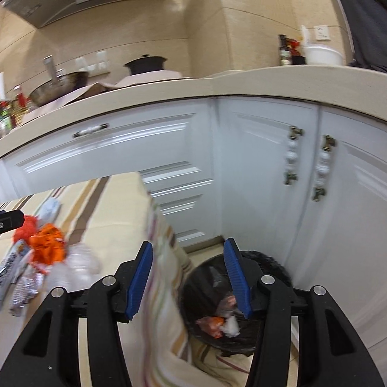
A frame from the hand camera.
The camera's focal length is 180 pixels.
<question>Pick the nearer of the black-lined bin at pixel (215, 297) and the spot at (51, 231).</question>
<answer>The spot at (51, 231)</answer>
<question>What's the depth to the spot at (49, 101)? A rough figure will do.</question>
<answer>Approximately 52 cm</answer>
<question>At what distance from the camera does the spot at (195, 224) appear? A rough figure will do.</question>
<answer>Approximately 79 cm</answer>
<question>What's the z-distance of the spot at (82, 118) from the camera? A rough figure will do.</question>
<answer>Approximately 44 cm</answer>
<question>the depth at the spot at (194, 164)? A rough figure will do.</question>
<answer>Approximately 66 cm</answer>
